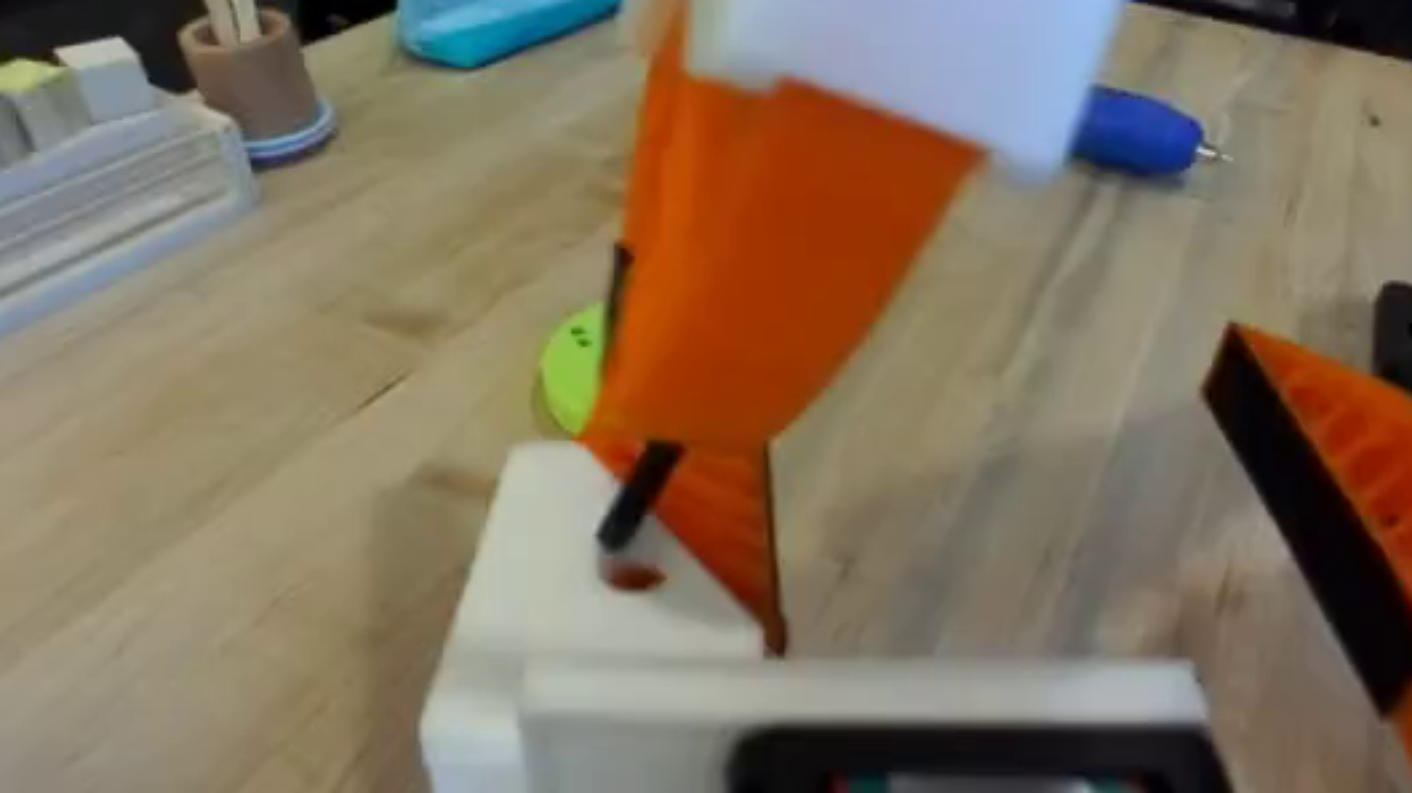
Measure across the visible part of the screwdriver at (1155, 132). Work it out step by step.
Actual span ≈ 4.4 cm
Opposite edges: (1145, 176), (1162, 103)
Apparent span = √((1162 - 1145)² + (176 - 103)²) = 75 px
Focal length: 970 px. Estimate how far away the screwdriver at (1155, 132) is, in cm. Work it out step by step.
Depth = focal length × actual span / apparent span = 970 × 4.4 / 75 = 56.9 cm
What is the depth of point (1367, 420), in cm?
13.8
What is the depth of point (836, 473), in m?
0.393
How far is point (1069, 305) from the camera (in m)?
0.497
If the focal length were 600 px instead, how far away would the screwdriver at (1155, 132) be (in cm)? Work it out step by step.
Depth = focal length × actual span / apparent span = 600 × 4.4 / 75 = 35.2 cm
